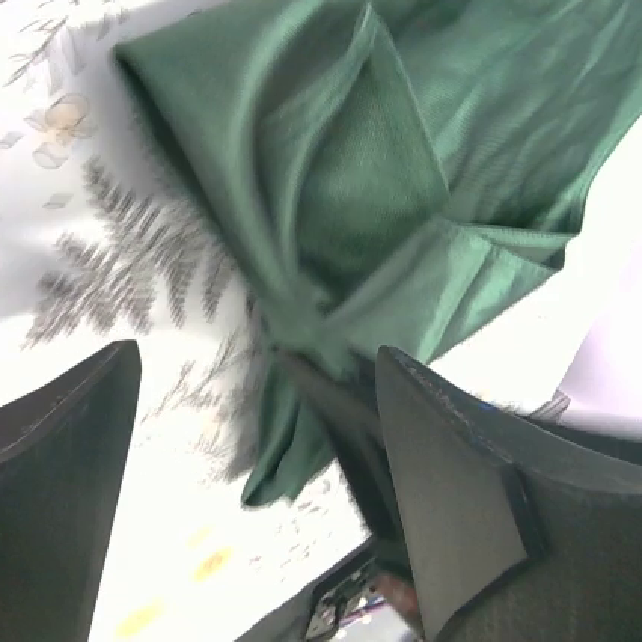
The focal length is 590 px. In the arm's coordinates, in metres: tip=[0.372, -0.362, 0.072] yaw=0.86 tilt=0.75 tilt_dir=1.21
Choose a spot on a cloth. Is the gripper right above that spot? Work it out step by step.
Cloth: at (391, 122)
Spot straight below the gripper: (155, 276)
Gap right in the image ≈ 0.082 m
Gap up in the image ≈ 0.031 m
Image right, in the arm's axes = (cos(yaw), sin(yaw)) = (cos(0.86), sin(0.86)) = (0.652, 0.758)
Image up, in the arm's axes = (-sin(yaw), cos(yaw)) = (-0.758, 0.652)
Move = gap right × image right + gap up × image up = 0.082 × (0.652, 0.758) + 0.031 × (-0.758, 0.652) = (0.030, 0.082) m
Goal = tip + move = (0.372, -0.362) + (0.030, 0.082) = (0.402, -0.280) m
Distance to move = √(0.030² + 0.082²) = 0.087 m
Lined up (within 0.02 m)? 0.087 ≥ 0.02, so no
